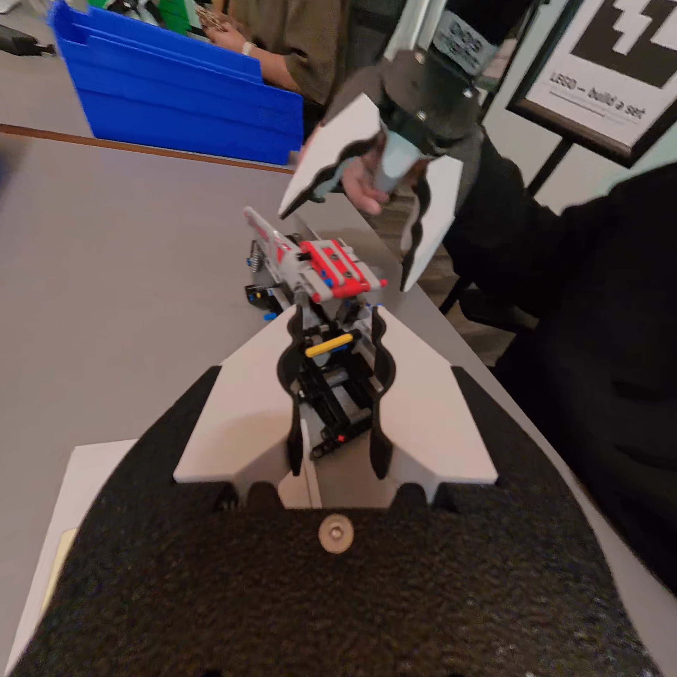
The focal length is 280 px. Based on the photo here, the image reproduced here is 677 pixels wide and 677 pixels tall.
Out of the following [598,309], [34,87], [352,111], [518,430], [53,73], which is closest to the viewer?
[518,430]

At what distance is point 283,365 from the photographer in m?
0.10

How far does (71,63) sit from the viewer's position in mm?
311

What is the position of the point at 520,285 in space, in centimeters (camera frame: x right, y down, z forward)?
(23.6, -6.9, 36.7)

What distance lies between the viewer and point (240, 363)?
0.314 feet

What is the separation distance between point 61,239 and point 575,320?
18.72 inches

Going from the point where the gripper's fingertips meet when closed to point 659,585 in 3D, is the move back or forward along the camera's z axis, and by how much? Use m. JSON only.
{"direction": "forward", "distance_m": 0.042}

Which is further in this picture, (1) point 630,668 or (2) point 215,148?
(2) point 215,148

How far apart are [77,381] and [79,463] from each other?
0.174 feet

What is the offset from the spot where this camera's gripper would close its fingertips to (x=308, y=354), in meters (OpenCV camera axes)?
(-0.018, 0.024, 0.018)

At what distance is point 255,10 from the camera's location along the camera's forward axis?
0.83 metres

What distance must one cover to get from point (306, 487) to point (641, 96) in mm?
722

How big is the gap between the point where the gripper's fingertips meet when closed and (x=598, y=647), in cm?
13.2

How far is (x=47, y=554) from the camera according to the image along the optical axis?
0.409ft

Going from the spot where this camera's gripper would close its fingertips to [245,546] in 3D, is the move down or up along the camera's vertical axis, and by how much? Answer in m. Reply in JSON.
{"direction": "down", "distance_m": 0.050}

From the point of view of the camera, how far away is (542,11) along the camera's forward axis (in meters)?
1.96

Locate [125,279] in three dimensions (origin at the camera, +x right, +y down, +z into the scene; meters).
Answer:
(-0.177, -0.049, 0.236)

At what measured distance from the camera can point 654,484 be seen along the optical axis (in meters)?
0.20

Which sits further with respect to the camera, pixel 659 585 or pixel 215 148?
pixel 215 148

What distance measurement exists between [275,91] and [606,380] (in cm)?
52.3

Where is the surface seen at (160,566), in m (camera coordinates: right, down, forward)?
(-0.029, 0.037, 0.046)

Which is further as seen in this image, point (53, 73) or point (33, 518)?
point (53, 73)

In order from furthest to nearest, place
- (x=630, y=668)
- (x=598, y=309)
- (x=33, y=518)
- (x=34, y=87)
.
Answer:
(x=34, y=87) → (x=598, y=309) → (x=33, y=518) → (x=630, y=668)

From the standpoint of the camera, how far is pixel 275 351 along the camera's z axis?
0.10m

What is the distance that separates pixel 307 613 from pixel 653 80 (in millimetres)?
743

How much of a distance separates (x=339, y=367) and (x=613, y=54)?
671 millimetres

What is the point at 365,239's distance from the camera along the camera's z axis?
1.327 feet
